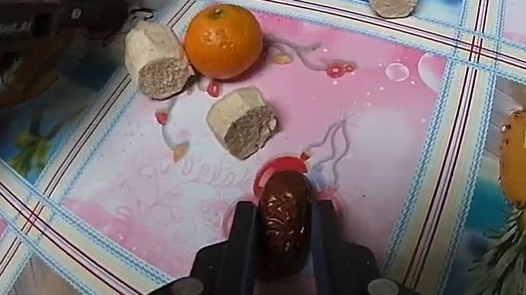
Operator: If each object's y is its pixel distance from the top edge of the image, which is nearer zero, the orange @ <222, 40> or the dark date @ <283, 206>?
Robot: the orange
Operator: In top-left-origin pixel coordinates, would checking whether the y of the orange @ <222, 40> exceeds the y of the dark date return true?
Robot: no
